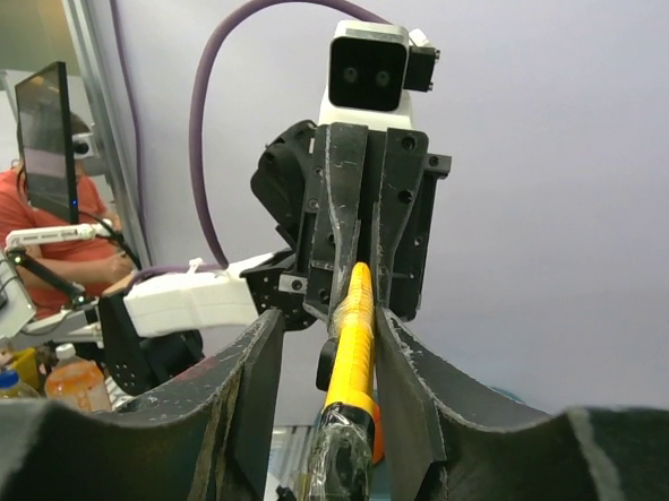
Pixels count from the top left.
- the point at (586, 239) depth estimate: 698 mm.
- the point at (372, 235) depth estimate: 201 mm.
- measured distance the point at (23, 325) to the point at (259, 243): 356 mm.
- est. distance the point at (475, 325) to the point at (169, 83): 646 mm.
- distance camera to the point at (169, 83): 699 mm.
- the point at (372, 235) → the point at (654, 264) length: 701 mm.
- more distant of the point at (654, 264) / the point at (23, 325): The point at (654, 264).
